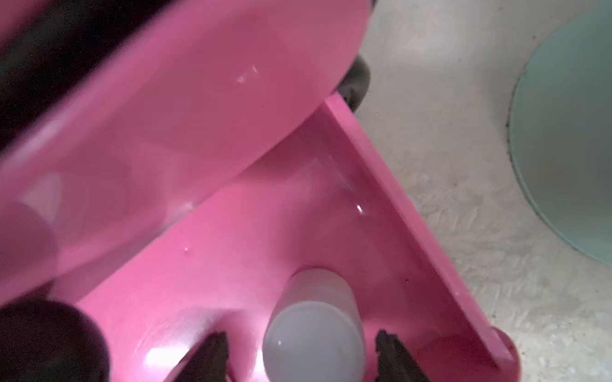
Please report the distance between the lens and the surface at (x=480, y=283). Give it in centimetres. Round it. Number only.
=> 13
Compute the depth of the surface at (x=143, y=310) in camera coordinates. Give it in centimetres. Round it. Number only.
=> 14
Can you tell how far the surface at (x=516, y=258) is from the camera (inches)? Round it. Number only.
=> 5
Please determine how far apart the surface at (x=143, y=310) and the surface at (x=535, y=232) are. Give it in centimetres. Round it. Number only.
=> 17
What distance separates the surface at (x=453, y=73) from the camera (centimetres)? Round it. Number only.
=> 14
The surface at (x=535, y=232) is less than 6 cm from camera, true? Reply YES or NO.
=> NO
